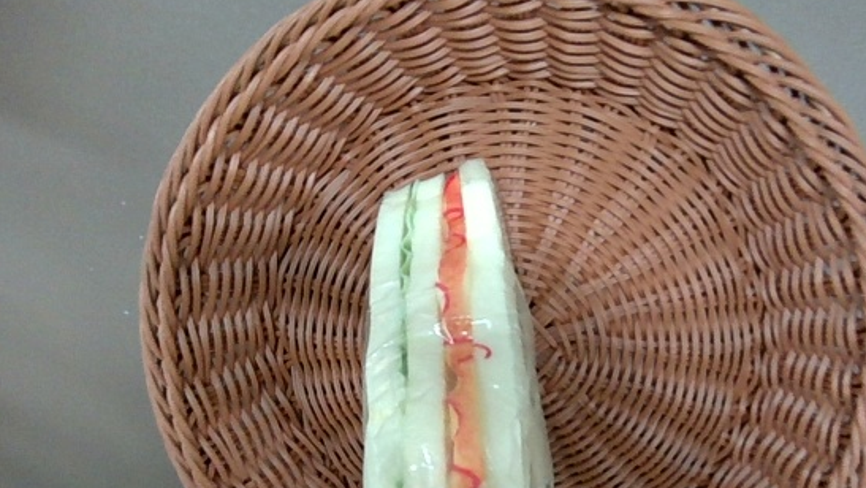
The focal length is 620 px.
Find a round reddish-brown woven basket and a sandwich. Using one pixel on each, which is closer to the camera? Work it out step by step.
Round reddish-brown woven basket: at (744, 183), depth ≈ 24.7 cm
Sandwich: at (450, 422), depth ≈ 18.4 cm
Depths: 18.4 < 24.7
Closer: sandwich
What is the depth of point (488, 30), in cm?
22.9
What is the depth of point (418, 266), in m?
0.219
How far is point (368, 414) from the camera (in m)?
0.196
